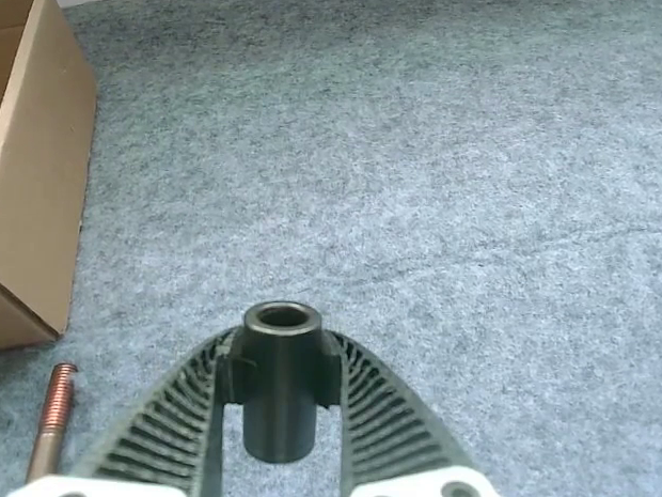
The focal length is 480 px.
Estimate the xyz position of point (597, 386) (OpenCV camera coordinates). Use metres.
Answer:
(0.104, 0.054, 0.193)

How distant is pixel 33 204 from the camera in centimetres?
20.6

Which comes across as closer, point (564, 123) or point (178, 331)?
point (178, 331)

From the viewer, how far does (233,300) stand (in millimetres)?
222

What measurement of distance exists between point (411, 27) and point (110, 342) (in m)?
0.275

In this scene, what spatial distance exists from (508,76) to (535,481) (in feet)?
0.752

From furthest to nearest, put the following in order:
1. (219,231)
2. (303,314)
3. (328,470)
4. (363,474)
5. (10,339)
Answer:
(219,231), (10,339), (328,470), (303,314), (363,474)

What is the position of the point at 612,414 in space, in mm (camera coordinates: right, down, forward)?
(106, 62, 186)

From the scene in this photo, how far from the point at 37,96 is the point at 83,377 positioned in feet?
0.428

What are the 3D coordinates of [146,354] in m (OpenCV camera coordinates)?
(-0.079, 0.045, 0.209)

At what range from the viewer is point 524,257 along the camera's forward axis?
0.228 m

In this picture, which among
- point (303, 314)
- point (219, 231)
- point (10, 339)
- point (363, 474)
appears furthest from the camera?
point (219, 231)

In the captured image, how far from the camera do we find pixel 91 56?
0.338 meters

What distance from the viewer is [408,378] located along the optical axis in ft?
0.651

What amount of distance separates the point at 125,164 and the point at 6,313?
0.113 metres

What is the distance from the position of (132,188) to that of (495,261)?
19.2cm

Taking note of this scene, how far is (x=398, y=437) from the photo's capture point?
0.291 feet

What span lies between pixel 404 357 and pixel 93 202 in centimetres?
18.2

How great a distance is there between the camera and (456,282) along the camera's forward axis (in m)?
0.223

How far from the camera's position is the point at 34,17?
23.8 cm

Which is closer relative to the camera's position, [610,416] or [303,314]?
[303,314]

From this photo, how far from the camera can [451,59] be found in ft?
1.029

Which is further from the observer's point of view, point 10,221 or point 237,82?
point 237,82
